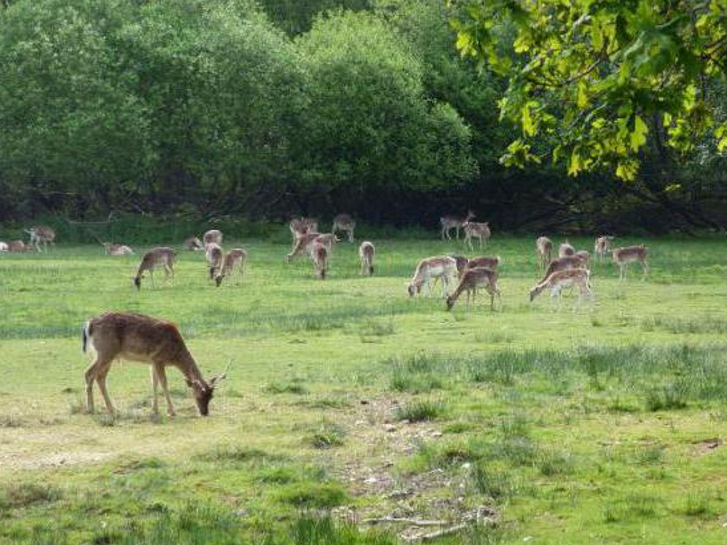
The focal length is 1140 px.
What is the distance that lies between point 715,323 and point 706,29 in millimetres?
12135

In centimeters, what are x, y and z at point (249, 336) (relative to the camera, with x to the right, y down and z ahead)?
(-191, 108, 1916)

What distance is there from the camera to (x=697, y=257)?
3741cm

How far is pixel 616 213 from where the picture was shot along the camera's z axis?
2150 inches

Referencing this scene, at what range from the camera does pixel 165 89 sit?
48.0 m

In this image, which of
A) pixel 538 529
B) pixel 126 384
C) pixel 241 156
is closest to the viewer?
pixel 538 529

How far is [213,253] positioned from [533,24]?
23.5 meters

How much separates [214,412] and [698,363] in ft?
20.6

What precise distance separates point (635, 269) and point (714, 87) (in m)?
7.77

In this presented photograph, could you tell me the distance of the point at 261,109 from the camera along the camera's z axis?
47.8 metres

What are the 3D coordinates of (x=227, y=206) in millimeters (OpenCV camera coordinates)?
(-6442, -3130, 54475)

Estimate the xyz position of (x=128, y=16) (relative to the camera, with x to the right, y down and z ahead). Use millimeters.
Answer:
(-10094, -10984, 49219)

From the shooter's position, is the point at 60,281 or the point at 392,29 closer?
the point at 60,281

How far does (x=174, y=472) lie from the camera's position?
986cm

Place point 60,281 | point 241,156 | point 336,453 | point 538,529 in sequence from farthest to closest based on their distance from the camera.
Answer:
point 241,156
point 60,281
point 336,453
point 538,529

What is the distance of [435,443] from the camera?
34.1 ft

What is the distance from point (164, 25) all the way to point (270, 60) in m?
4.74

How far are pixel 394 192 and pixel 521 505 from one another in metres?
47.5

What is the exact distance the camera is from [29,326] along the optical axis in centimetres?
2042

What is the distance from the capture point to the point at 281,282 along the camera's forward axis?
30.4 m

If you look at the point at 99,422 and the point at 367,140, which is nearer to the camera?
the point at 99,422

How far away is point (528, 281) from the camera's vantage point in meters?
30.1
